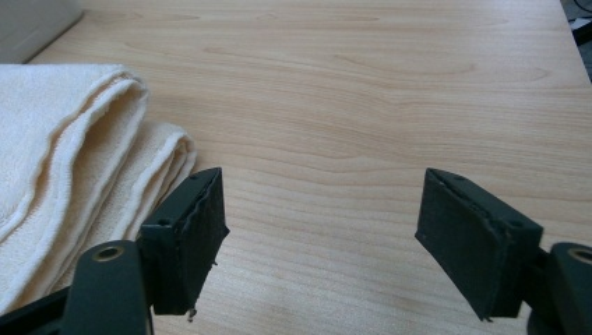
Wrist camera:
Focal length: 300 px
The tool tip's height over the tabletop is 0.042 metres.
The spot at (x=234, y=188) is 0.000 metres above the tabletop.
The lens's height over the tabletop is 0.136 metres.
